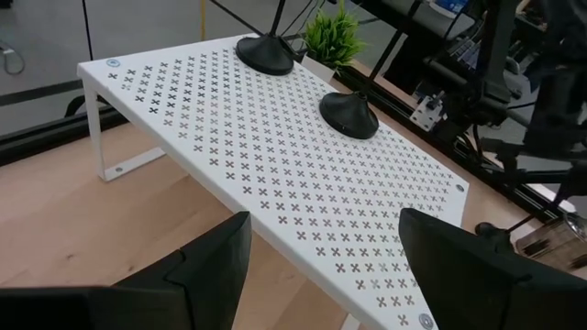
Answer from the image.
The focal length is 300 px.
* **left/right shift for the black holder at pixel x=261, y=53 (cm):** 4.8 to the left
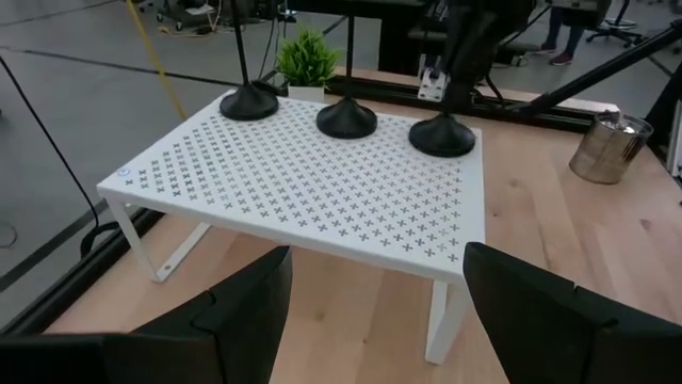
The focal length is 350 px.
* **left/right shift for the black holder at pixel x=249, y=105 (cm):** 11.7 to the left
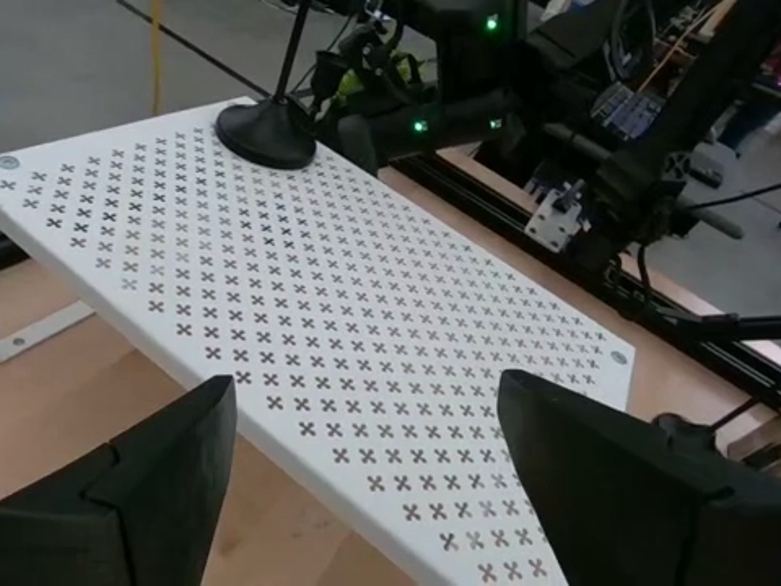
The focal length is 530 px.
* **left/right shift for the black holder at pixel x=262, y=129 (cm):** 4.4 to the left
